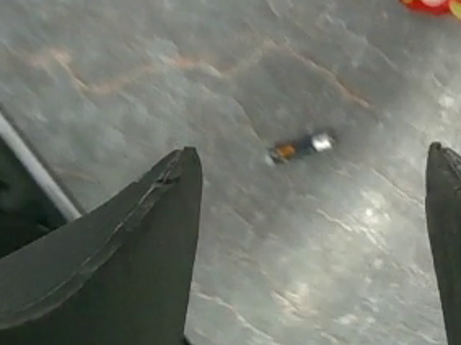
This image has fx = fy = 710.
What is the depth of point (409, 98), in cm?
39.1
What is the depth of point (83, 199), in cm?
47.5
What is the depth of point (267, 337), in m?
0.408
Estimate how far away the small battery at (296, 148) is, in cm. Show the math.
True size ≈ 4.0 cm
Opposite edges: (268, 156), (332, 138)
Size in pixels = √((332 - 268)² + (156 - 138)²) = 66 px
Distance from the camera = focal length × true size / size in pixels = 710 × 4.0 / 66 = 43.0 cm
